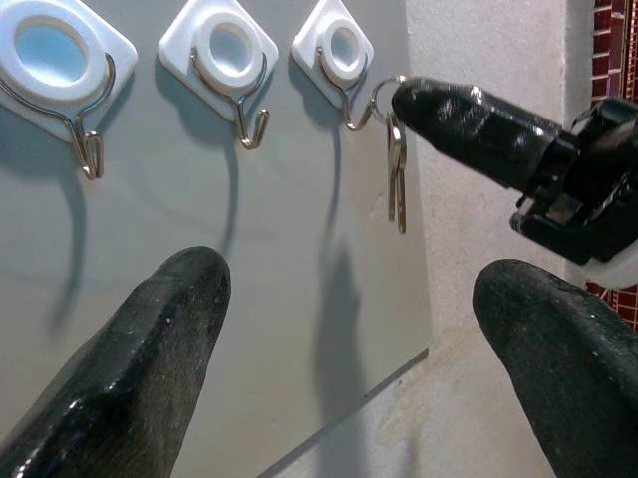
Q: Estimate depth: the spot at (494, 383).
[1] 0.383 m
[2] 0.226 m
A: 1
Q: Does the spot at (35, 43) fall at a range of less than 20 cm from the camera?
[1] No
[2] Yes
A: 2
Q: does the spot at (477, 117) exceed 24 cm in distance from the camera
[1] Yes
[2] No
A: 2
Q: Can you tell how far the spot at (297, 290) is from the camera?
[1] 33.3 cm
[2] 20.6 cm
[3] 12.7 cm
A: 2
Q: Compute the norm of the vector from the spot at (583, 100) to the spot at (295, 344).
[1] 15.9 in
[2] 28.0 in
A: 1
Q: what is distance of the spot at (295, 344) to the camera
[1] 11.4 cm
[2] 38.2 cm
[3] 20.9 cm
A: 3
